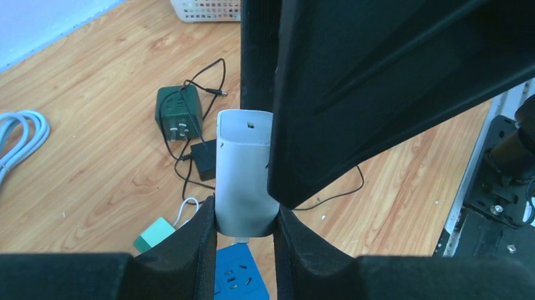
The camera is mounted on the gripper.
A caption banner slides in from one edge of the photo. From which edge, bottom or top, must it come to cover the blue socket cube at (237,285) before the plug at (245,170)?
bottom
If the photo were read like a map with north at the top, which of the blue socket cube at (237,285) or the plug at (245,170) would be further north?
the plug
